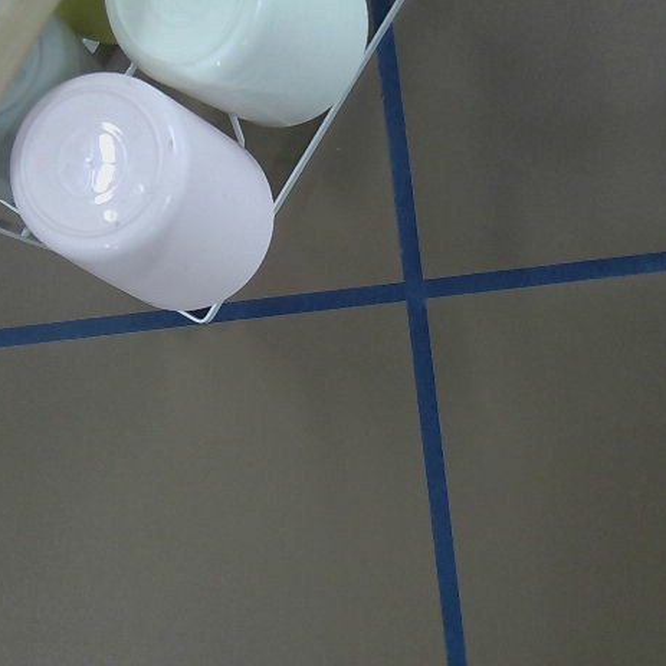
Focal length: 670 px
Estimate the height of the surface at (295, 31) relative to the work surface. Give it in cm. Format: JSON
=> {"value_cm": 13.9}
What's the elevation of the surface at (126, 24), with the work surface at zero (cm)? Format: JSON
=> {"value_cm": 14.9}
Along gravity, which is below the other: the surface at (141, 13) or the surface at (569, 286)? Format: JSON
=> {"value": "surface at (569, 286)"}
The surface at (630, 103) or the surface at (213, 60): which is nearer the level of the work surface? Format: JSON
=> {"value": "surface at (630, 103)"}
